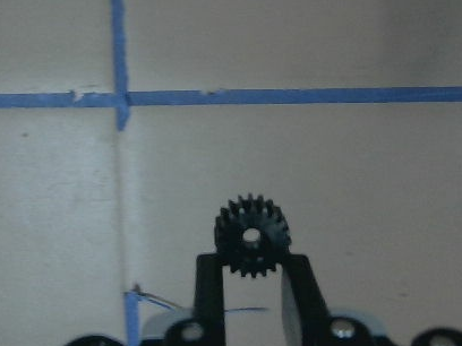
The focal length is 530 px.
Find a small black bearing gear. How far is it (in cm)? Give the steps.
Position in the image: (251, 228)
Endpoints: (245, 199), (258, 273)
Apparent size = √((258 − 245)² + (273 − 199)²) = 75 px
Actual size ≈ 2.1 cm
Distance = focal length × actual size / apparent size = 530 × 2.1 / 75 = 14.8 cm
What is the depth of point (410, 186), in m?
0.358
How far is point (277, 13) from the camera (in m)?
0.351
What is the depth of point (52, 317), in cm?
38.5
